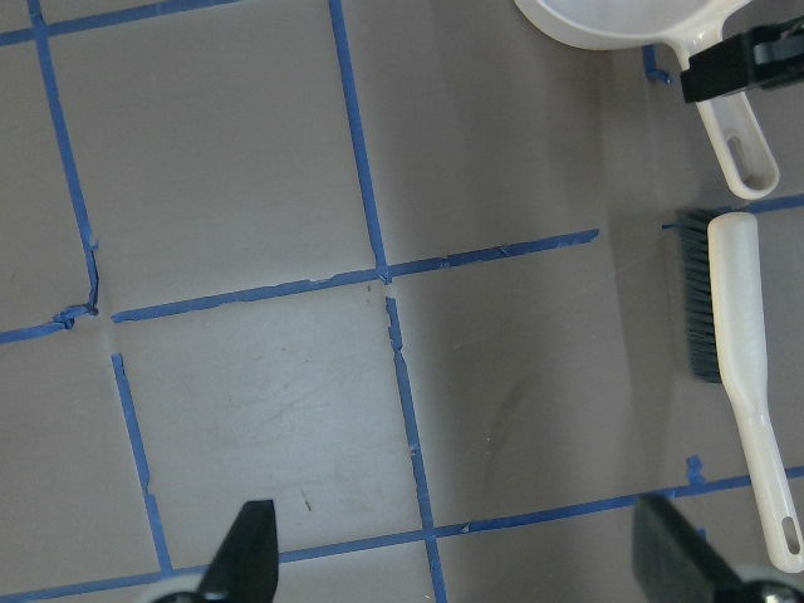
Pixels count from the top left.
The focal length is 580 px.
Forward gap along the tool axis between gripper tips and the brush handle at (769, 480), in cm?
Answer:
28.2 cm
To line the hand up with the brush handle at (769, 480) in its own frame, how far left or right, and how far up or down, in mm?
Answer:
right: 272 mm, down: 112 mm
